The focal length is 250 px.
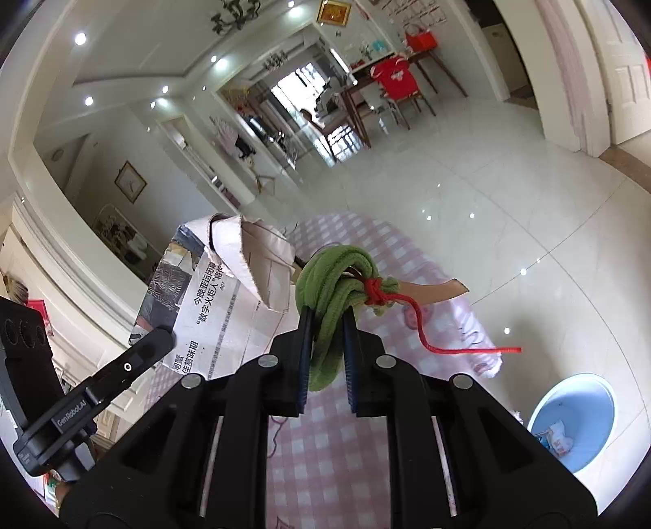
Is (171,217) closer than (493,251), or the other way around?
(493,251)

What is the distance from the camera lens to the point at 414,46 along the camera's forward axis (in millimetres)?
2038

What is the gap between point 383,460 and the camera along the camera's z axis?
0.120 metres

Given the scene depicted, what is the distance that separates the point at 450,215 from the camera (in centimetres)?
120.4

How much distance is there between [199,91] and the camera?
3.335 metres

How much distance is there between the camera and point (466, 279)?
0.910 metres

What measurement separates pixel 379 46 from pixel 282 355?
459.8 centimetres

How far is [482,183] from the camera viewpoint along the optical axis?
1205 mm

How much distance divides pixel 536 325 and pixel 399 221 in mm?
975

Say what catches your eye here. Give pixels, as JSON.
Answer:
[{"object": "blue bin", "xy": [570, 423]}]

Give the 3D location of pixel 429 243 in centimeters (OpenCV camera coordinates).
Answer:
(50.1, -3.6, 117.2)

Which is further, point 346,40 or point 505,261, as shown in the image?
point 346,40

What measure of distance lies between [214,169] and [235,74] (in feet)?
5.712

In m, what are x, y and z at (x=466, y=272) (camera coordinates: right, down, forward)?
(0.580, 0.087, 0.930)

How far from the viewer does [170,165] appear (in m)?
2.597

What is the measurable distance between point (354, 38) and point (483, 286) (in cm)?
427.1

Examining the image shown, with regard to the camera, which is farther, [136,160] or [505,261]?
[136,160]

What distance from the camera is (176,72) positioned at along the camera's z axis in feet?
8.469
